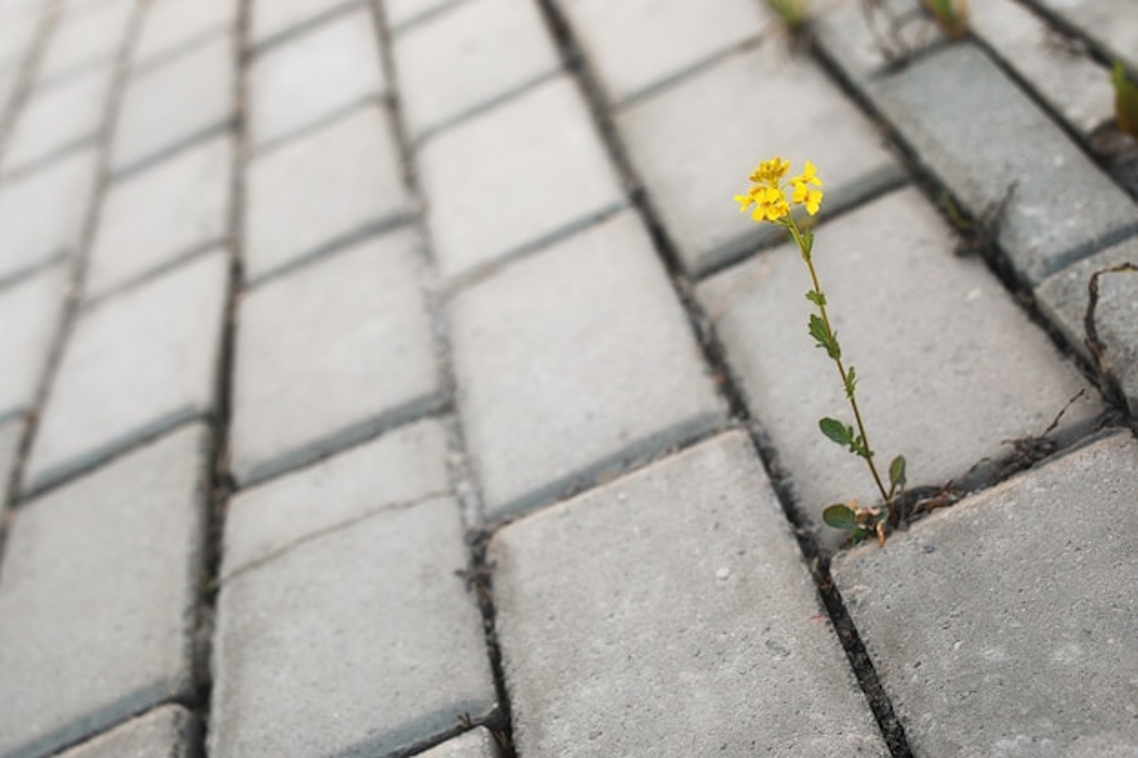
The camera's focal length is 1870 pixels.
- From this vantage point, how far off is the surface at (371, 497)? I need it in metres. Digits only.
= 0.745
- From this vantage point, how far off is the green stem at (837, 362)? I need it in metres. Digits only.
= 0.628
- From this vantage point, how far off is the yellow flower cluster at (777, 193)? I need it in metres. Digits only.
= 0.606
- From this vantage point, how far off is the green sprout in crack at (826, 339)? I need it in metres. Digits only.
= 0.611
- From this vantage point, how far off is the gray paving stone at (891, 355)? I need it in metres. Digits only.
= 0.700
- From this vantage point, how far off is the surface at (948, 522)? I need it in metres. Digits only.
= 0.629
